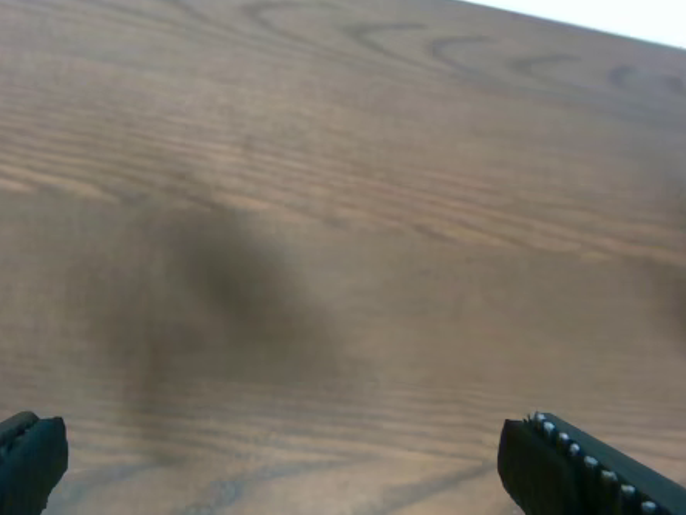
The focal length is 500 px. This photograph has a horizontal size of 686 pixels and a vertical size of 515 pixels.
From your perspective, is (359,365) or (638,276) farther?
(638,276)

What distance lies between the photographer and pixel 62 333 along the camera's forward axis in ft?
1.01

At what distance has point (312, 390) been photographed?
345mm

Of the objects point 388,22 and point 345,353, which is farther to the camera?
point 388,22

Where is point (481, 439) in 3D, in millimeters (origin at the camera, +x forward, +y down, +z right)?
(368, 130, 97)

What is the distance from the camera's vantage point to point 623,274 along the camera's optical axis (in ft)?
1.60

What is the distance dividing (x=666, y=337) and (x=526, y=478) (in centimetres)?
44.1

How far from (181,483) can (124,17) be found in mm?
413

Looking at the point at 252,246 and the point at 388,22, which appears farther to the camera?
the point at 388,22

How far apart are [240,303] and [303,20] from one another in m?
0.33

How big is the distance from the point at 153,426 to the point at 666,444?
388 millimetres

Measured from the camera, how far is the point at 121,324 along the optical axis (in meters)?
0.32

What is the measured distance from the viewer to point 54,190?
35.3 cm

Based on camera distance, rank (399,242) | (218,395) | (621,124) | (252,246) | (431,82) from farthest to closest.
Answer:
(621,124)
(431,82)
(399,242)
(252,246)
(218,395)

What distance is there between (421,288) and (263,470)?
187 millimetres

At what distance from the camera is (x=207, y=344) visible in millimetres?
337

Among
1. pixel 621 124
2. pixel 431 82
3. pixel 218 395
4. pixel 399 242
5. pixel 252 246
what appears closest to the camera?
pixel 218 395

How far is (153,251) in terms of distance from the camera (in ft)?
1.17

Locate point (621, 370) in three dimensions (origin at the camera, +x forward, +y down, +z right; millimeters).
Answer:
(436, 93, 227)

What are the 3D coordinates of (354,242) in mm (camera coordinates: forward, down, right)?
(415, -12, 8)

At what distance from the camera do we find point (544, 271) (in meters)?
0.46

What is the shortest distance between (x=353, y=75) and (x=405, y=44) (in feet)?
0.29

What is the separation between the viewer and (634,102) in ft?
2.06
